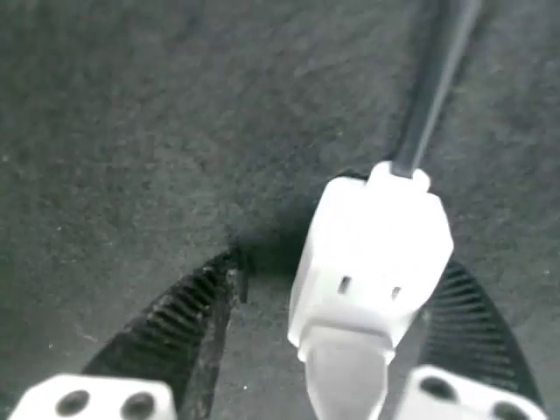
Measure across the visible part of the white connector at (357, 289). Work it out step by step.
Physical size: about 3.4 cm
Edge pixels: (299, 265), (415, 313)
Apparent size = sqrt((415 - 299)^2 + (313 - 265)^2) = 126 px
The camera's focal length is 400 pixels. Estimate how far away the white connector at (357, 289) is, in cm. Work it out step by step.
Distance = focal length * physical size / apparent size = 400 * 3.4 / 126 = 10.8 cm
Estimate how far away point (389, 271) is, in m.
0.103
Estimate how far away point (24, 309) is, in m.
0.143
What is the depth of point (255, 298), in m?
0.129
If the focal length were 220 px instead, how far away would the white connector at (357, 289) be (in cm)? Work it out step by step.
Distance = focal length * physical size / apparent size = 220 * 3.4 / 126 = 5.9 cm
